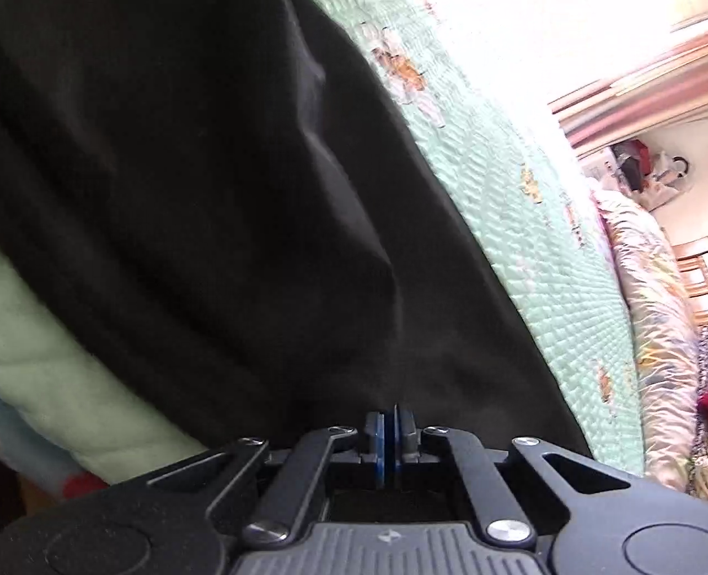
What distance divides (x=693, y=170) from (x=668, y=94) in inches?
21.43

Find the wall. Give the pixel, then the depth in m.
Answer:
(576, 16), 1.723 m

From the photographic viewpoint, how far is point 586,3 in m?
1.65

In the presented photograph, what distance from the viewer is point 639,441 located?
28.06 inches

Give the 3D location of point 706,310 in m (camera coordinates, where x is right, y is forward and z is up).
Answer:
(1.522, 1.302, -0.072)

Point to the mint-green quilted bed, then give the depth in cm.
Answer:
(543,241), 52.8 cm

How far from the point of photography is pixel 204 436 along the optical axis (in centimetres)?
12.2

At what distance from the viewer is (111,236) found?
113 mm

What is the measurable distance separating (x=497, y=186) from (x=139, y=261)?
0.42 metres

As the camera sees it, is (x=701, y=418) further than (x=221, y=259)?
Yes

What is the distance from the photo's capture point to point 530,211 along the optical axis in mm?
526

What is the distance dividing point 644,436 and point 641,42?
7.368 ft

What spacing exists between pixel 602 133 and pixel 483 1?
104.5 centimetres

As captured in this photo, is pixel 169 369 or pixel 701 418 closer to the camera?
pixel 169 369

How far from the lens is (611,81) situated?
1.84 meters

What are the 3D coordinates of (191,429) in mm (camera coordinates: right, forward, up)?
(-53, 120, -45)

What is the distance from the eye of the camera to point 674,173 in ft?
6.25

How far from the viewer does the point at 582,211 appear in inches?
38.08

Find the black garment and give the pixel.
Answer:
[163,181]

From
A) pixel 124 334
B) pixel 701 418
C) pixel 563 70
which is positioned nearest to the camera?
pixel 124 334
